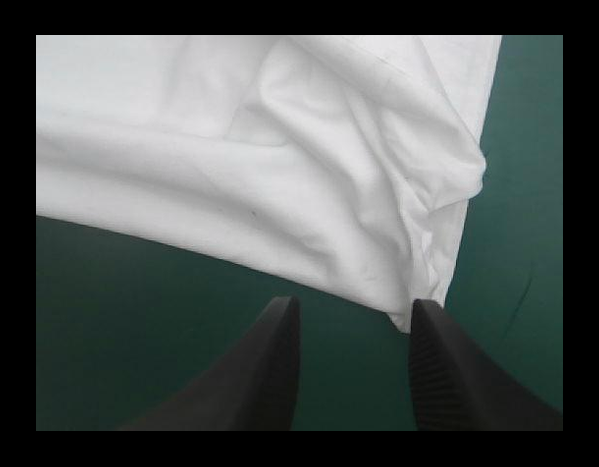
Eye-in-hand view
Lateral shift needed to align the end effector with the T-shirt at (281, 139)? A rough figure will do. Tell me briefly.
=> For the T-shirt at (281, 139): 0.04 m to the left.
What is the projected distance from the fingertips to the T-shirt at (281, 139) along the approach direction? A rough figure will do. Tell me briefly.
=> 0.14 m in the pointing direction.
